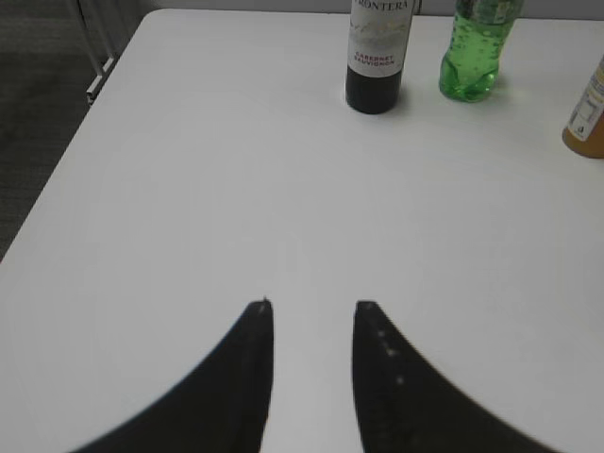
<question>Depth estimate for the point at [58, 343], please.</question>
<answer>37.5 centimeters</answer>
<question>How far is the point at [116, 185] from me, looking through this camera?</question>
<answer>48.7 centimeters</answer>
<question>Is the camera more than 100 centimeters away from the point at [361, 120]? Yes or no?</question>
<answer>no</answer>
<question>How far does the point at [51, 111] lie from the point of view of this shot?</question>
<answer>166.2 centimeters</answer>
<question>what's the real distance the point at [361, 120] to the point at [116, 185]</question>
<answer>28.1 centimeters</answer>
<question>the depth at the point at [11, 72]?</question>
<answer>183.0 centimeters</answer>
<question>From this vantage point, how far off is the point at [98, 188]?</question>
<answer>48.5 centimeters</answer>
<question>For the log: distance between the point at [487, 59] and the point at [98, 188]?</question>
<answer>44.6 centimeters</answer>
